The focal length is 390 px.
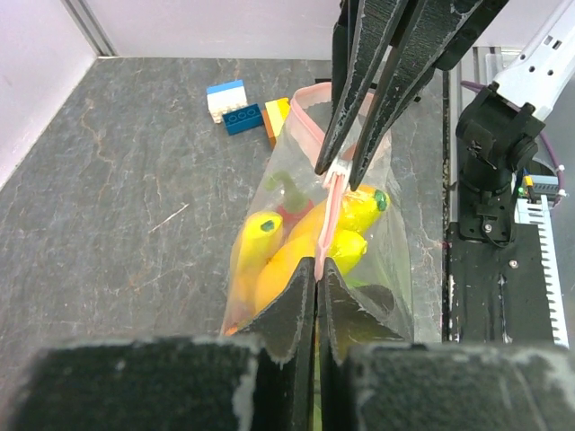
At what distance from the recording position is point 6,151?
0.71 metres

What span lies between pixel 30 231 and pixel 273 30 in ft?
1.77

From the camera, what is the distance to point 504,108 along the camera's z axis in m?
0.41

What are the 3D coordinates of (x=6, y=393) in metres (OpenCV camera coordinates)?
(-0.331, 0.212, 0.488)

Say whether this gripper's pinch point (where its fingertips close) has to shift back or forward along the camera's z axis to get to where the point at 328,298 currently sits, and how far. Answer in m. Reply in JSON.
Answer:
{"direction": "back", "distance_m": 0.050}

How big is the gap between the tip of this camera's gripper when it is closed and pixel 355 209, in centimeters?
3.5

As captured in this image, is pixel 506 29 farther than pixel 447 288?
Yes

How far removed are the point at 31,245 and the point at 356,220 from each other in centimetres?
59.5

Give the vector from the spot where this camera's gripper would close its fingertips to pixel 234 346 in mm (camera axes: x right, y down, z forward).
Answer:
(-16, -8, -114)

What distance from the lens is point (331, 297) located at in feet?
0.32

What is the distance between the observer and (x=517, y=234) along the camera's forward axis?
47.3 cm

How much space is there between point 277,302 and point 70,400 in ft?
0.22

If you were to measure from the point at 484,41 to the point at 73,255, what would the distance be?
2.517 feet

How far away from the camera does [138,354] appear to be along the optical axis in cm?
3.4

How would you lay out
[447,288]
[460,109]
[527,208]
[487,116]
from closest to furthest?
[487,116], [447,288], [527,208], [460,109]

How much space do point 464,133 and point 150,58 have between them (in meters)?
0.65

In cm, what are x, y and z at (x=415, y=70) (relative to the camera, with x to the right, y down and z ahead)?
(4.6, -5.2, 13.6)

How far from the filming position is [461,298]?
448 millimetres

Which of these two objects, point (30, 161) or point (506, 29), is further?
point (30, 161)

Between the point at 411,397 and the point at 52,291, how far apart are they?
24.53 inches

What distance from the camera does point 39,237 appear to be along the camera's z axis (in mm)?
608

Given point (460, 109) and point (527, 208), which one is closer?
point (527, 208)

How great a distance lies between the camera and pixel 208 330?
48.3cm

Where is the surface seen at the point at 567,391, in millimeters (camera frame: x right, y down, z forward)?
(23, 14, 29)

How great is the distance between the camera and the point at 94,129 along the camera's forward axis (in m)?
0.72

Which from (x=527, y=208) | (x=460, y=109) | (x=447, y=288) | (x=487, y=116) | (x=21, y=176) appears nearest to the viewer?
(x=487, y=116)

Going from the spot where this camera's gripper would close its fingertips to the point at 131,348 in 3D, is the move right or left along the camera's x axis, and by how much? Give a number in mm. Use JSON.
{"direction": "left", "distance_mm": 25}
